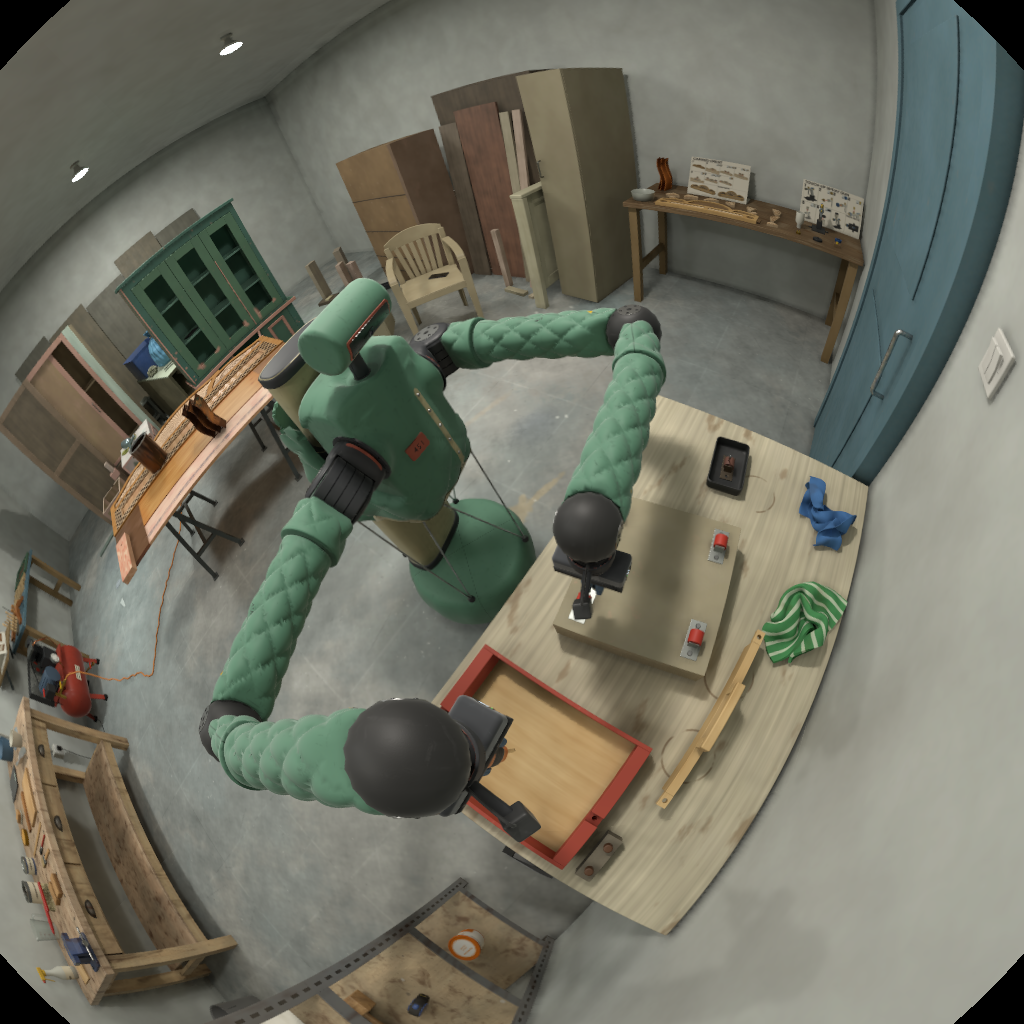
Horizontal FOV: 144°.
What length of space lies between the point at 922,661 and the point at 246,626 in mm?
1019

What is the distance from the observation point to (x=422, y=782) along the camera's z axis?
0.199m

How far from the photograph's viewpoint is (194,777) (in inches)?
56.92

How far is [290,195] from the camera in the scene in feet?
13.173

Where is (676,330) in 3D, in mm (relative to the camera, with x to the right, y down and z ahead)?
(1103, -1217, 2397)

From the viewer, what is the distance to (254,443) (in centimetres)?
279.9

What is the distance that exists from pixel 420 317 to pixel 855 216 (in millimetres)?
3418

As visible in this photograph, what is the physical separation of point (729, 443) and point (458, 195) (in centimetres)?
329.5

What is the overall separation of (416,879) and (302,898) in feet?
2.136

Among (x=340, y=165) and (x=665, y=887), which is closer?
(x=665, y=887)

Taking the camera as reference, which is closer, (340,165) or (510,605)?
(510,605)

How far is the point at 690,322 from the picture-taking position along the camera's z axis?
7.940 ft

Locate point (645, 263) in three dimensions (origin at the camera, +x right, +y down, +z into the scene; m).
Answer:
(0.970, -1.806, 2.474)

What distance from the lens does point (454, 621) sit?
1.655 m

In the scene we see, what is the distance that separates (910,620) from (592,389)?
2.053 meters

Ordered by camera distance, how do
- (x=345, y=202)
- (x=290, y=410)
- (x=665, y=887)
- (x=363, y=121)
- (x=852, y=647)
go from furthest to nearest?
(x=345, y=202) > (x=363, y=121) > (x=290, y=410) > (x=852, y=647) > (x=665, y=887)

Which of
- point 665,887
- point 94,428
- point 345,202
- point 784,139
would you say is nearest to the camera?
point 665,887

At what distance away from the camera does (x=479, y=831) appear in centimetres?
120.0

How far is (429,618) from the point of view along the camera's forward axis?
1721 mm

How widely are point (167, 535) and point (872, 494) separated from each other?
418.5 centimetres

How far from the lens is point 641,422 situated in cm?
56.2

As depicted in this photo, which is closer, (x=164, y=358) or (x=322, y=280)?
(x=164, y=358)

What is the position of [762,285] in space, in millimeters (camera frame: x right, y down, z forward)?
(1936, -1750, 2393)
